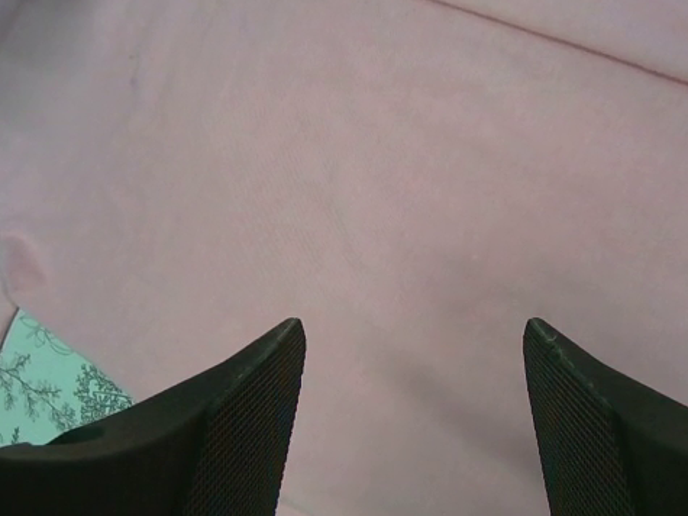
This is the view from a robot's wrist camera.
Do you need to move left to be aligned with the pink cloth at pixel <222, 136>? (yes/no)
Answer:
yes
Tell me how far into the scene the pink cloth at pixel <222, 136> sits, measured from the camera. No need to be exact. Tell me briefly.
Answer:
Close to 11 inches.
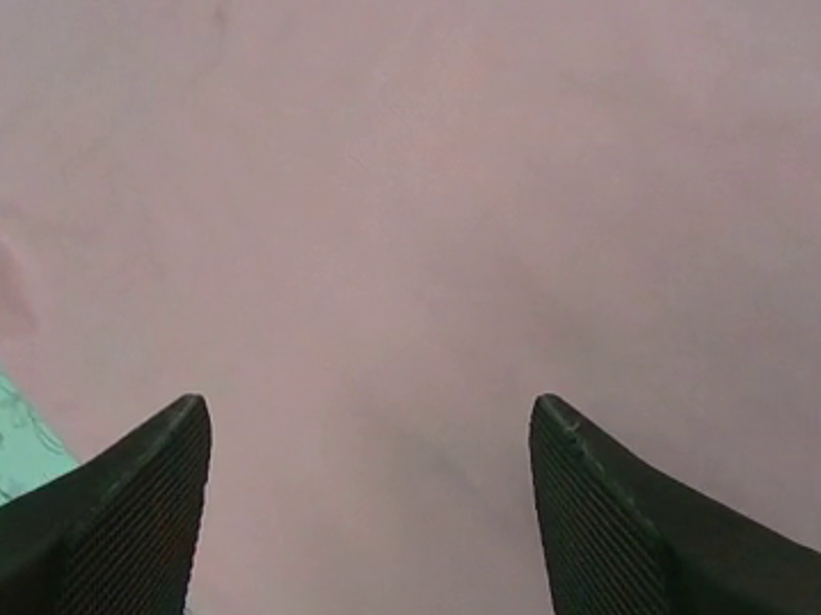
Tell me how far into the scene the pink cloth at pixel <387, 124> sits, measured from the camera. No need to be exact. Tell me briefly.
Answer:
Close to 9 inches.
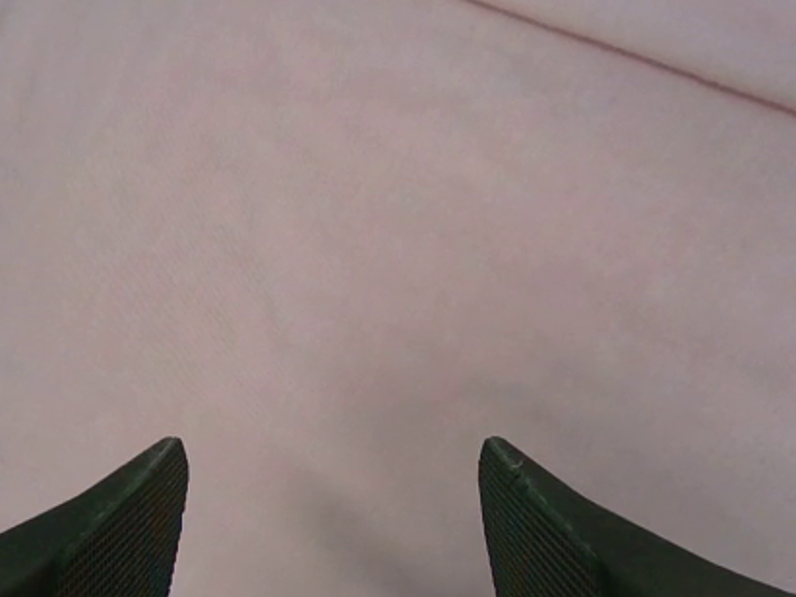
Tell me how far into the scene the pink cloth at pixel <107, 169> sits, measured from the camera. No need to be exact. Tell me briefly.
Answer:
Close to 10 inches.
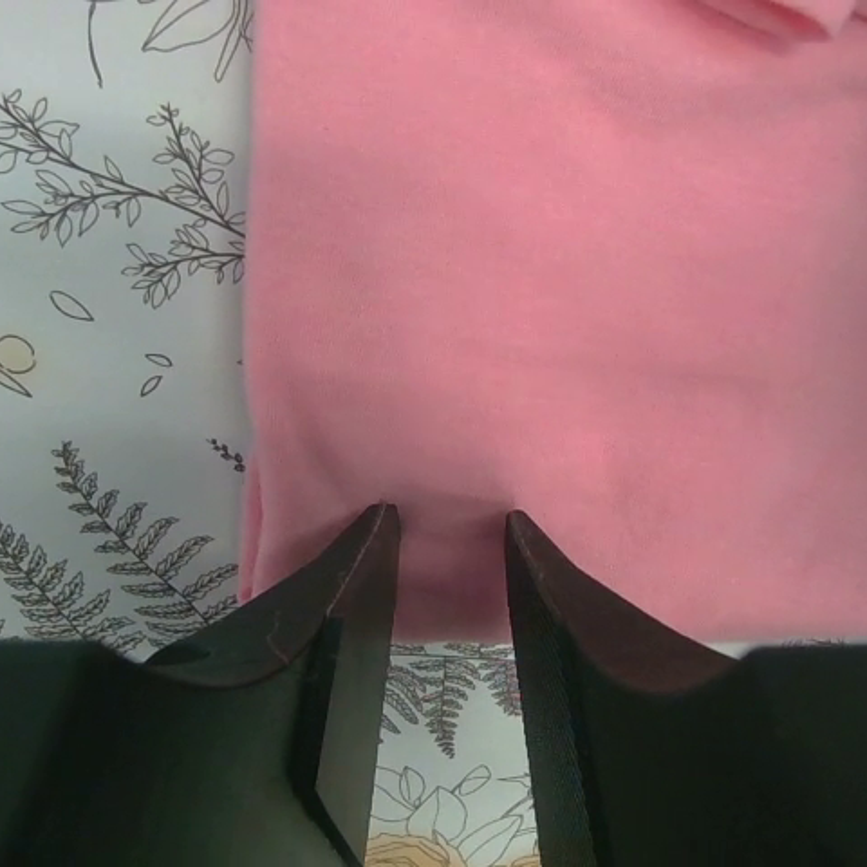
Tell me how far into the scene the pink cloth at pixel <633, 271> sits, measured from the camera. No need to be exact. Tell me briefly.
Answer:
Close to 6 inches.
